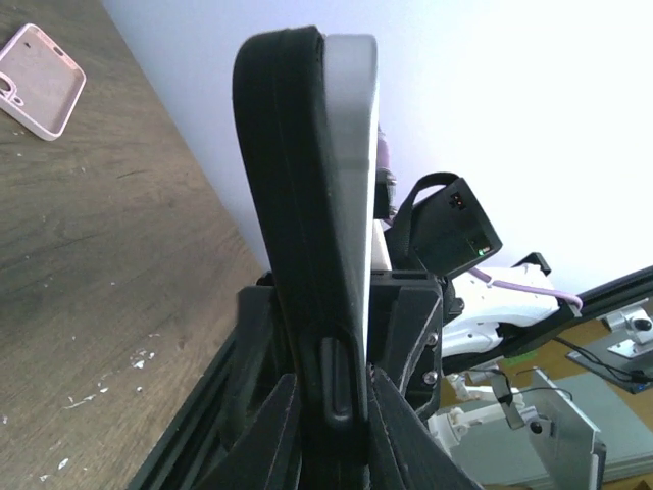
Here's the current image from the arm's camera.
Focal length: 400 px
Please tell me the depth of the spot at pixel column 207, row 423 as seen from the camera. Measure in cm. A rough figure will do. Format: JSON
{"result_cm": 44}
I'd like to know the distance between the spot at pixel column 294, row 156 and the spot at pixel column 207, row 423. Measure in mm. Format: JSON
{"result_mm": 449}
